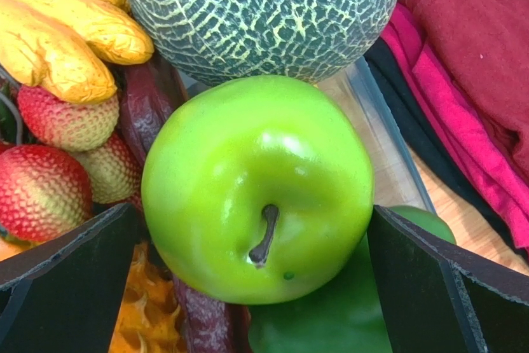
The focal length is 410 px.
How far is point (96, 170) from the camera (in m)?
0.180
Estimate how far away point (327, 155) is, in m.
0.121
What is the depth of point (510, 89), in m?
0.264
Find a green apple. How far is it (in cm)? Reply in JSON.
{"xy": [257, 188], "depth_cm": 12.1}
